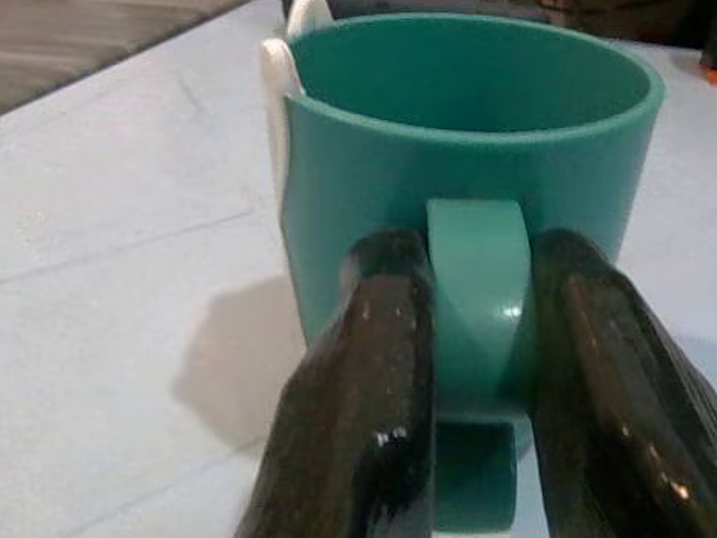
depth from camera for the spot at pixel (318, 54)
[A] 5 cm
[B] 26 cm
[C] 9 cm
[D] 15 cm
[D] 15 cm
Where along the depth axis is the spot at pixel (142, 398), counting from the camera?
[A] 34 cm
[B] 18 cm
[B] 18 cm
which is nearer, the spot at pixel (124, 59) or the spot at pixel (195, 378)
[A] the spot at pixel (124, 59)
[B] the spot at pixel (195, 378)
[B] the spot at pixel (195, 378)
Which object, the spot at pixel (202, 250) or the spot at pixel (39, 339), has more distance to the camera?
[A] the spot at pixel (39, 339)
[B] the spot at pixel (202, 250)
[B] the spot at pixel (202, 250)
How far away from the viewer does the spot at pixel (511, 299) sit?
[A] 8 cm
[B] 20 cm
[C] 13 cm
[A] 8 cm
